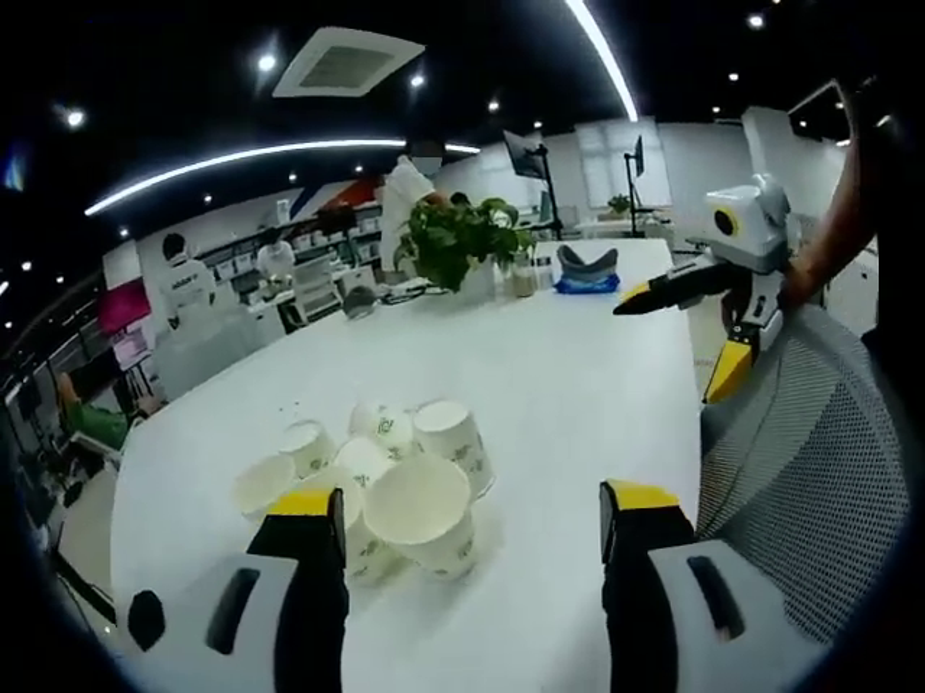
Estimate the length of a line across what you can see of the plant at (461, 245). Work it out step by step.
Actual size ~ 38.5 cm
Endpoints: (397, 250), (534, 241)
Size in pixels = sqrt((534 - 397)**2 + (250 - 241)**2) = 137 px
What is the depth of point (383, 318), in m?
0.93
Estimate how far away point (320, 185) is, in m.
4.95
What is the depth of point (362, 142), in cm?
359.2
